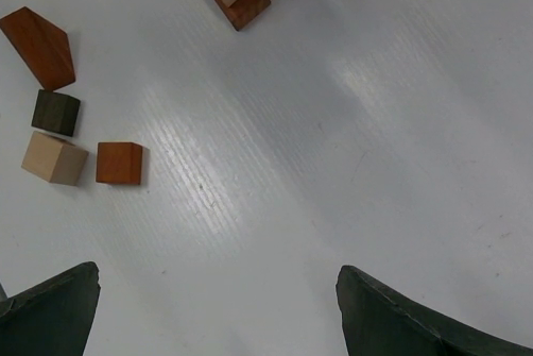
Ignoring horizontal offset, is the dark cube at pixel 55,113 down or up from the reddish wedge in the frame?
=> down
relative to the reddish wedge, is the reddish cube at pixel 119,163 left or right in the picture?
=> right
Gripper needs clearance from the dark cube at pixel 55,113. Right or left?
=> right
Relative to the photo, should the reddish wedge be pushed down or up so it arrives at the reddish cube at pixel 119,163?
=> down
